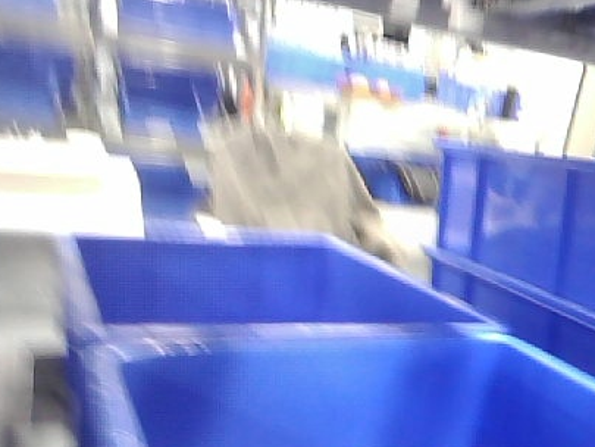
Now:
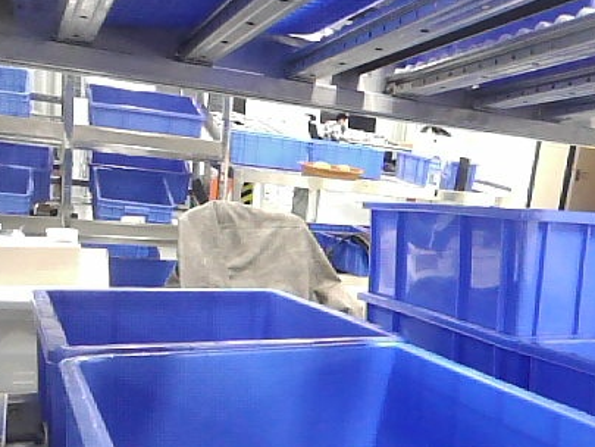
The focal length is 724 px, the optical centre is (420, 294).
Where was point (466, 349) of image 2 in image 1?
[562, 334]
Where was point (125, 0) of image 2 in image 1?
out of view
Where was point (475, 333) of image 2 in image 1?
[579, 316]
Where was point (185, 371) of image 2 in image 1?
[244, 368]
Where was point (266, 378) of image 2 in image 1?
[343, 377]
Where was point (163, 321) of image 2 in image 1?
[201, 269]
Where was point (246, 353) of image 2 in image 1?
[320, 346]
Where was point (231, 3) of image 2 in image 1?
out of view
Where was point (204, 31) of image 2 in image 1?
out of view
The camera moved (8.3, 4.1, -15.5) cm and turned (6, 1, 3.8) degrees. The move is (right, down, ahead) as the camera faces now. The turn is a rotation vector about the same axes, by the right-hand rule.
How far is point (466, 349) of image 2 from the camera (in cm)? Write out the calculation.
Match in image 1: (562, 334)
Lens distortion: small
With the camera's turn undone = (562, 334) rotated by (-6, -1, -3.8) degrees = (555, 401)
Shift in x = 555 - 466 = 89 px
Pixels from centre = 555 - 420 = 135 px
Depth = (focal length * move right - pixels from centre * move ahead) / shift = (724 * 8.3 - 135 * (-15.5)) / 89 = (6009.2 - (-2092.5)) / 89 = 8101.7 / 89 = 91.0 cm
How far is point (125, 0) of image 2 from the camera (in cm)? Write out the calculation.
Match in image 1: out of view, so can't triangulate
Estimated depth ~ 81.7 cm
